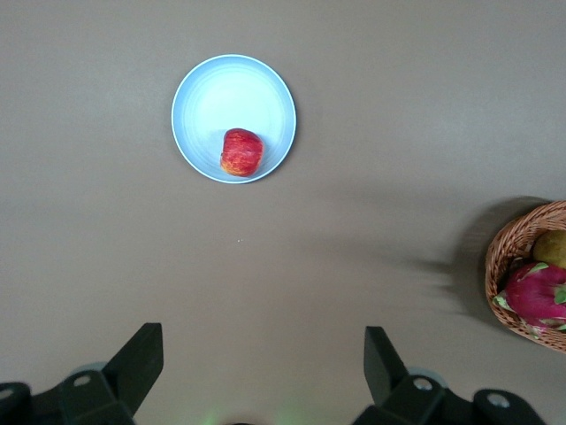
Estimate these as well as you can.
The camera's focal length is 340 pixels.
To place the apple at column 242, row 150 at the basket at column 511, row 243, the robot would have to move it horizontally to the right in the image.
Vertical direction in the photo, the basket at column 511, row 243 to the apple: up.
